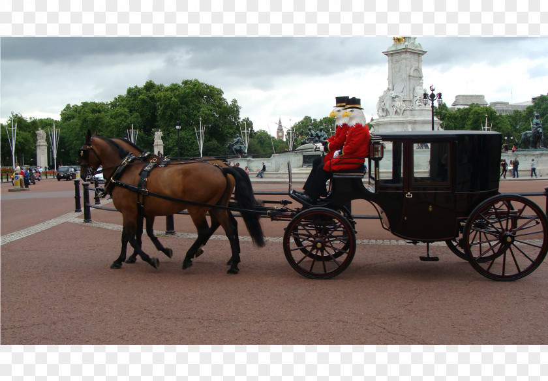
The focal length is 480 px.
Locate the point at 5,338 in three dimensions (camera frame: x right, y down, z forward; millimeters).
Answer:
(-2605, 1434, 4641)

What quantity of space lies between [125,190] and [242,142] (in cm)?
5001

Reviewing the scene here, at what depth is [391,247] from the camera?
29.8 ft

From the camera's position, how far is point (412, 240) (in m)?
6.89

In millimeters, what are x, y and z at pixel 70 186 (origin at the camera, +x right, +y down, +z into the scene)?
(-15762, -277, 36969)

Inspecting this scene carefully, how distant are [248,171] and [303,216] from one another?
1588 inches

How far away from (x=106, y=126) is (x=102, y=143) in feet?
245

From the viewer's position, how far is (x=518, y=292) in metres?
5.91

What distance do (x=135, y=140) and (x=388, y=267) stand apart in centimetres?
6454

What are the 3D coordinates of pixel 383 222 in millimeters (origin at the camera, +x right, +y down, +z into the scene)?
(1708, 492, 7430)

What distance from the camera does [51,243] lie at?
999 centimetres

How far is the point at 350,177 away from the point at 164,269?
322 cm

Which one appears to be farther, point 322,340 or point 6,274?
point 6,274

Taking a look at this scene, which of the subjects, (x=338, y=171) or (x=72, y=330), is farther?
(x=338, y=171)

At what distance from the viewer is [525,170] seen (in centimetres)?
4300

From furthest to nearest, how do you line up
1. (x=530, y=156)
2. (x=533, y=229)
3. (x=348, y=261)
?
(x=530, y=156) → (x=533, y=229) → (x=348, y=261)

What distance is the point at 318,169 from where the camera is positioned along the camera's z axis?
7.08 meters

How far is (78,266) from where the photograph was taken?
7.71 metres

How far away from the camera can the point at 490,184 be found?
6574mm

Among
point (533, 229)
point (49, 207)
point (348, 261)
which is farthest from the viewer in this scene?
point (49, 207)

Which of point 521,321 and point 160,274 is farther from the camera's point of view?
point 160,274

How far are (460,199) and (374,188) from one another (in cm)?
118

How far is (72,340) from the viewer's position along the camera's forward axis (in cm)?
450
